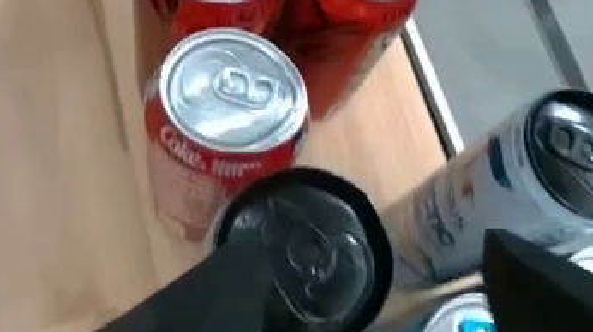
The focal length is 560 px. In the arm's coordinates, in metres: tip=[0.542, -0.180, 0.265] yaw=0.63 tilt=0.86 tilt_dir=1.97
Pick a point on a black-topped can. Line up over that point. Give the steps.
Black-topped can: pixel (305, 257)
Spot straight below the gripper: (319, 314)
Error right in the picture ≈ -0.005 m
Error up in the picture ≈ 0.016 m
Picture right, in the arm's axes = (cos(yaw), sin(yaw)) = (cos(0.63), sin(0.63)) = (0.808, 0.589)
Picture up, in the arm's axes = (-sin(yaw), cos(yaw)) = (-0.589, 0.808)
Move = error right × picture right + error up × picture up = -0.005 × (0.808, 0.589) + 0.016 × (-0.589, 0.808) = (-0.013, 0.010) m
New position = tip + move = (0.542, -0.180) + (-0.013, 0.010) = (0.529, -0.170) m
Distance to move = √((-0.013)² + 0.010²) = 0.016 m
Already lined up (within 0.02 m)? 0.016 < 0.02, so yes
